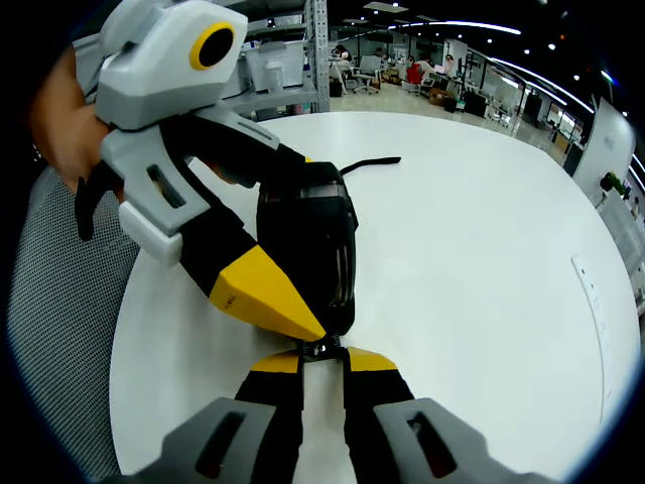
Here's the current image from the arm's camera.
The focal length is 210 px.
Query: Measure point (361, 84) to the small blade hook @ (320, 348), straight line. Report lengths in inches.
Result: 180.4 in
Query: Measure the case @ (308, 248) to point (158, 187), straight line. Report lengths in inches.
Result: 2.9 in
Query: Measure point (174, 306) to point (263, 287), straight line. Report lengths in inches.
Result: 5.2 in
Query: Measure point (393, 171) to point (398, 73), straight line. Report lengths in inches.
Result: 217.8 in
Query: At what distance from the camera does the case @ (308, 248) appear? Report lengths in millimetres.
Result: 89 mm
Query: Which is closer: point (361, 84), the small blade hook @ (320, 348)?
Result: The small blade hook @ (320, 348)
